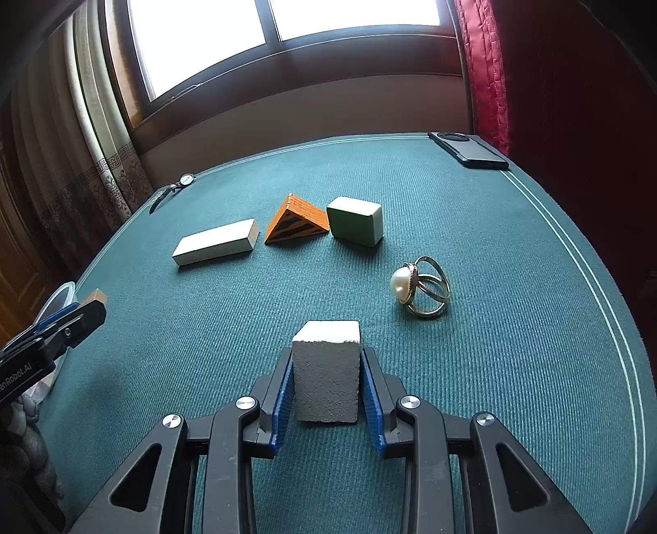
Width of the green-and-white block at (354,219) please. Roughly is fine. Say it as you would aloud.
four centimetres
The black phone at (473,154) and the white block at (233,238): which is further from the camera?
the black phone
What's the length of the vector from the green-and-white block at (354,219) to the white block at (233,238)? Roughly is fine. Say it as you would aloud.
eleven centimetres
